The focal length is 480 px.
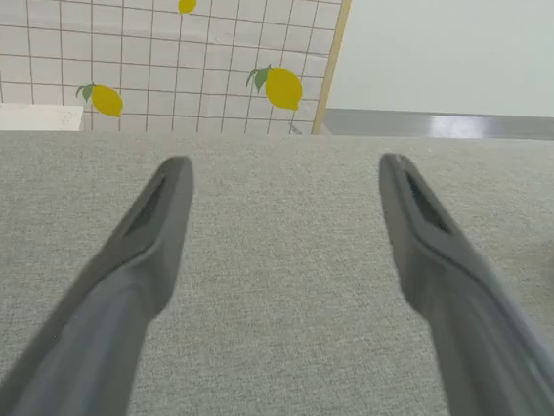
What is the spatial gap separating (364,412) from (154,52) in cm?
75.8

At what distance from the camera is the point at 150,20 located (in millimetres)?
800

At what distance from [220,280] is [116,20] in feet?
2.194

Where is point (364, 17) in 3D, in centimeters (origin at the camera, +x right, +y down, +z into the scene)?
(19.9, -43.5, 105.6)

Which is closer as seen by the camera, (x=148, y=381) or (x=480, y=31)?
(x=148, y=381)

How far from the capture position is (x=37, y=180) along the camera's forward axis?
32.5 centimetres

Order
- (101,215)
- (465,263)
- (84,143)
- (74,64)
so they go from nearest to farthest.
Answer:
(465,263) < (101,215) < (84,143) < (74,64)

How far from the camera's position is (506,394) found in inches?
2.97

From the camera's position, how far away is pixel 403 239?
0.353 ft

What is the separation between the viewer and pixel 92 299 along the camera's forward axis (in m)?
0.078

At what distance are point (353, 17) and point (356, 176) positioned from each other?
772 mm

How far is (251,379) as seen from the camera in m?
0.235

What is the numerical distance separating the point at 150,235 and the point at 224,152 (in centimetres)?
31.4

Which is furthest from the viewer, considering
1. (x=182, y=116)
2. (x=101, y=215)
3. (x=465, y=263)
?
(x=182, y=116)

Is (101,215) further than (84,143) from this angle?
No

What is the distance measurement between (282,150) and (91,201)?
17.4 centimetres

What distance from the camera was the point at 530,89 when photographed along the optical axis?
1329 mm

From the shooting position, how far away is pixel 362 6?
103.9 cm

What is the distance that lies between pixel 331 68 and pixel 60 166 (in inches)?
27.99

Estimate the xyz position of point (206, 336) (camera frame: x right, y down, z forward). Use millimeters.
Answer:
(-35, 62, 248)

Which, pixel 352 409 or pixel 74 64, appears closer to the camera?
pixel 352 409

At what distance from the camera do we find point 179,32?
82.9 cm

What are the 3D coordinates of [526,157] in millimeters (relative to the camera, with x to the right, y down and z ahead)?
(264, -54, 514)
